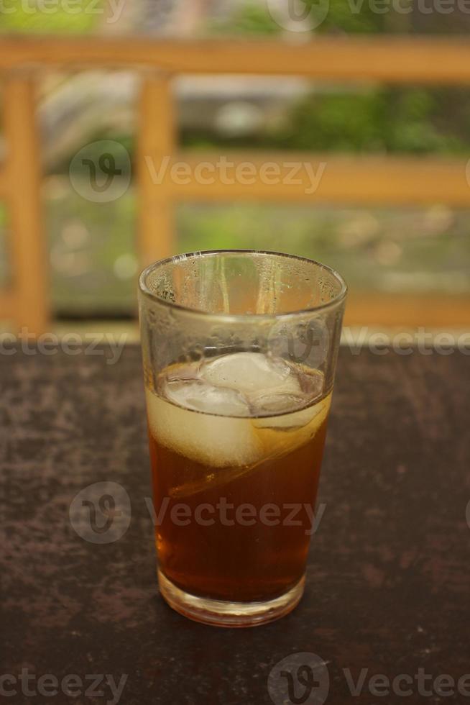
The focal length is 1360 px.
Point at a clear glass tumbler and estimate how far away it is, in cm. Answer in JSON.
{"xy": [237, 426], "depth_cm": 52.2}
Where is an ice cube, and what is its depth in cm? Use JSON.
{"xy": [204, 434], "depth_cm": 52.5}
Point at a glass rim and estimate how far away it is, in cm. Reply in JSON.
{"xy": [241, 316], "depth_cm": 50.0}
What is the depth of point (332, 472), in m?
0.64
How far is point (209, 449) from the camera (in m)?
0.53
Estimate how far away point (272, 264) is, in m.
0.57
